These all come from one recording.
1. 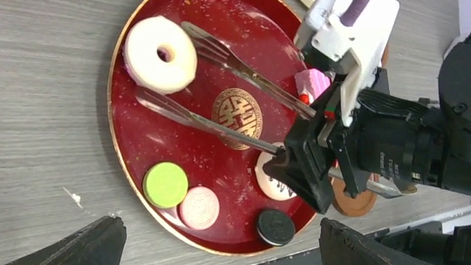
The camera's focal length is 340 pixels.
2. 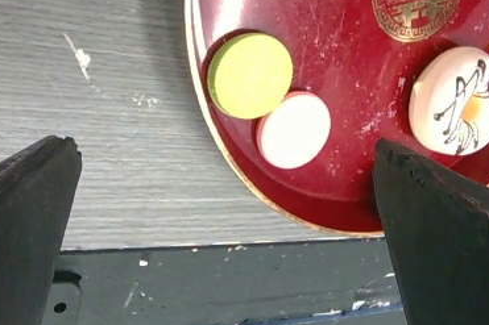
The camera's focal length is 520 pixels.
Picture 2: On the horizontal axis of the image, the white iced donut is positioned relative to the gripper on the right.
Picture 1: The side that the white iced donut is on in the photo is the left.
